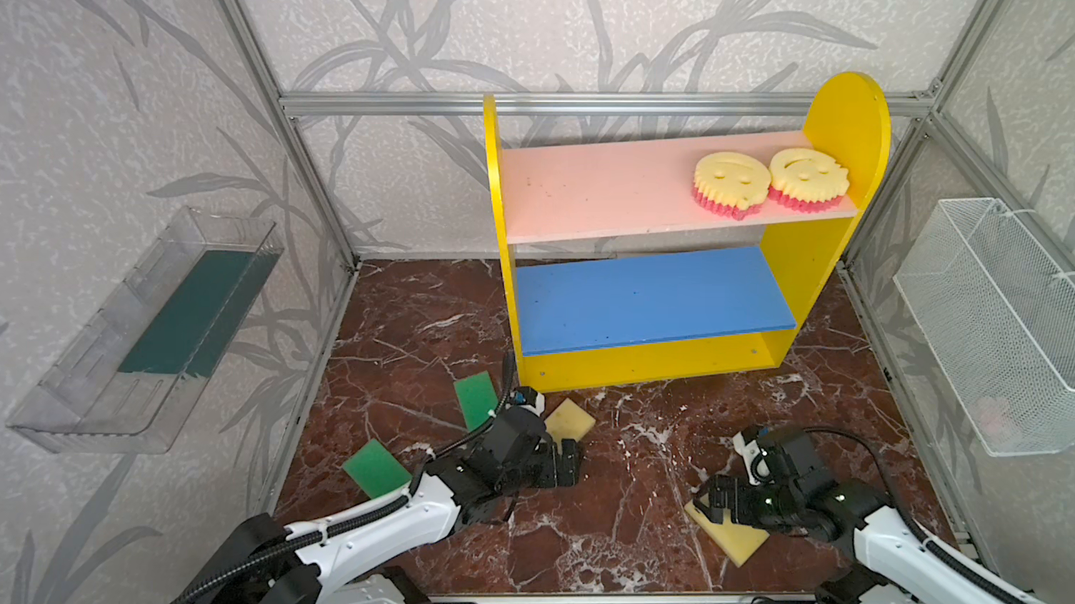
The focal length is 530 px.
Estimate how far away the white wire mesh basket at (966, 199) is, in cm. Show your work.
Edge pixels: (936, 201), (996, 197)
Actual span ≈ 9.6 cm
Apparent span = √((996 - 936)² + (201 - 197)²) = 60 px
Depth = focal length · actual span / apparent span = 530 · 9.6 / 60 = 84.8 cm
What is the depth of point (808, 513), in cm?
63.5
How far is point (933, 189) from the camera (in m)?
1.01
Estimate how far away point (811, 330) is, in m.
1.11
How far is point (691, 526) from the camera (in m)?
0.85
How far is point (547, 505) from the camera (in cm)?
87.5
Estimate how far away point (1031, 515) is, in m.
0.79
